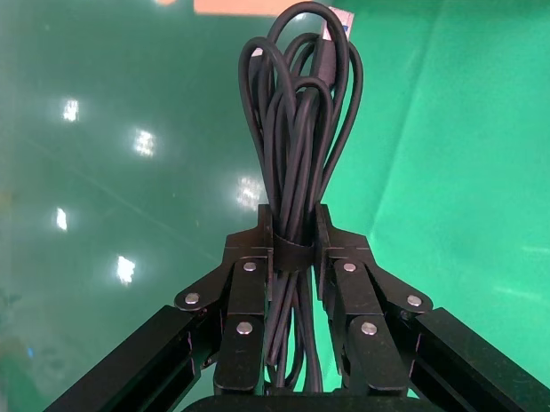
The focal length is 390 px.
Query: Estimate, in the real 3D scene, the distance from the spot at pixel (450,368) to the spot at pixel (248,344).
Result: 0.049 metres.
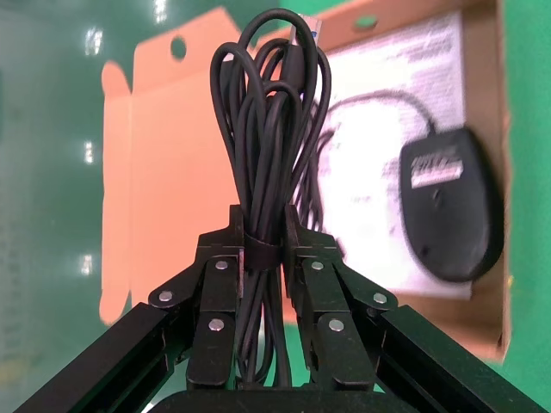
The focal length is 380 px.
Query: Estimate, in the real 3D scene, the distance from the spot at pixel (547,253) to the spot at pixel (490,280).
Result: 0.037 metres.
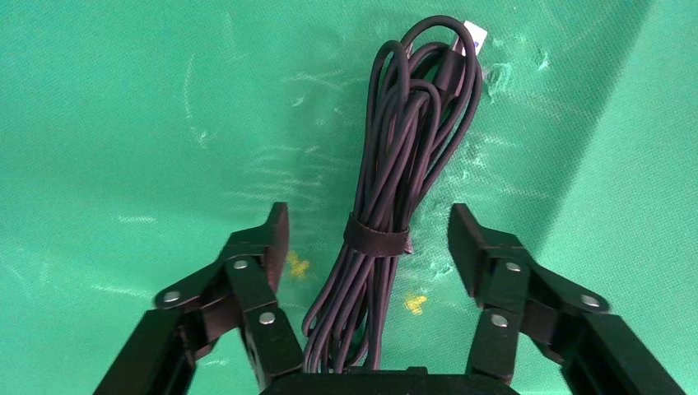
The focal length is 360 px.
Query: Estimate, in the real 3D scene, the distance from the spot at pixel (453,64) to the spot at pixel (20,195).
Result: 0.218 metres.
